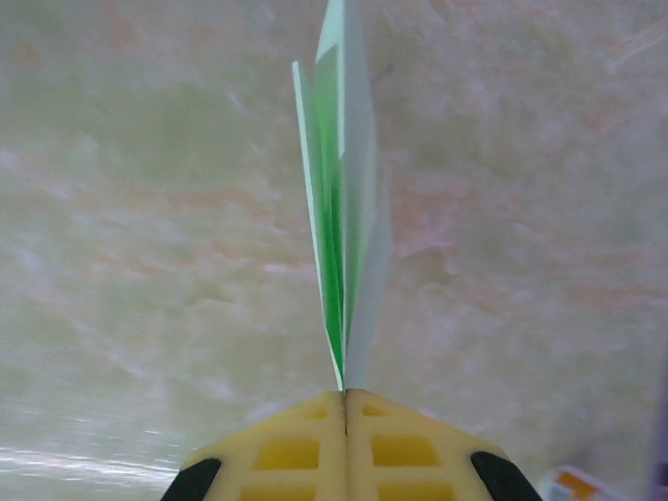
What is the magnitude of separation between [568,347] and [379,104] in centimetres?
25.8

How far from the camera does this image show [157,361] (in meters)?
0.233

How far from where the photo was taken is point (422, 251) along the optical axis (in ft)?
0.977

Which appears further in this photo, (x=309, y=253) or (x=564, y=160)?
(x=564, y=160)

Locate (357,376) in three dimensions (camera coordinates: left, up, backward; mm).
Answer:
(-14, -85, -277)

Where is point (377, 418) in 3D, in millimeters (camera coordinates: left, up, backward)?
(-8, -31, -76)

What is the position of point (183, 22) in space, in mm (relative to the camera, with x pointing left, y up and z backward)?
(93, 139, -244)

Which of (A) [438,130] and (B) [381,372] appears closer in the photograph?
(B) [381,372]

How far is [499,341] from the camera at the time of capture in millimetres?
321

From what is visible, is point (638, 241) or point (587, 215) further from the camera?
point (638, 241)

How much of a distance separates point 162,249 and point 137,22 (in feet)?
0.439

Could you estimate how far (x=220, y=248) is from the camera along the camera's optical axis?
248 mm

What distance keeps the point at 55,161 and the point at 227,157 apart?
0.300ft

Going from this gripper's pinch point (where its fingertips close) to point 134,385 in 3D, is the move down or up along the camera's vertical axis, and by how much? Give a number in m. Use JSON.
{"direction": "down", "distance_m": 0.040}

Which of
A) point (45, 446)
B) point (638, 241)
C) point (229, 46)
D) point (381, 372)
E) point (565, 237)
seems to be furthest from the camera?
point (638, 241)

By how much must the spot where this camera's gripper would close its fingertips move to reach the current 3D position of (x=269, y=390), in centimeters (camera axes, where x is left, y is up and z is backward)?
(4.4, -5.1, -16.2)

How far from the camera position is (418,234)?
297 mm

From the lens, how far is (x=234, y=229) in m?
0.251

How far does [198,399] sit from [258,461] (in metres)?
0.193

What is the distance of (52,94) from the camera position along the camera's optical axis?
21.9 centimetres

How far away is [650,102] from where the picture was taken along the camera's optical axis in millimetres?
396

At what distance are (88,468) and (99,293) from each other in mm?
95

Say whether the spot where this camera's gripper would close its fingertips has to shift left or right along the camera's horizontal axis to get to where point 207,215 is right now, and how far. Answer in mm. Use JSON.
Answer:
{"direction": "left", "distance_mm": 80}

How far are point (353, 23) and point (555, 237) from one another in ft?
0.782

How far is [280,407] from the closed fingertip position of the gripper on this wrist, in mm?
180

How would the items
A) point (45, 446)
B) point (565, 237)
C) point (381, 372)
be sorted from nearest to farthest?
point (45, 446) → point (381, 372) → point (565, 237)

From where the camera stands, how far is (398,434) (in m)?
0.071
